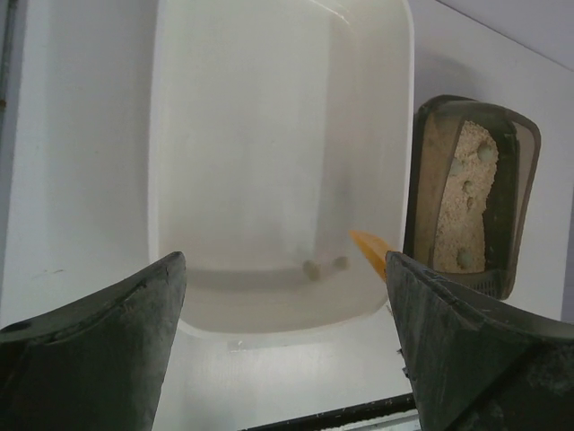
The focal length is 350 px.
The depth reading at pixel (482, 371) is 7 centimetres.
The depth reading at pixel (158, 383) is 12 centimetres.
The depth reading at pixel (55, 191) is 37 centimetres.
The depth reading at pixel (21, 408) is 6 centimetres.
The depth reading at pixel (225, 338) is 37 centimetres.
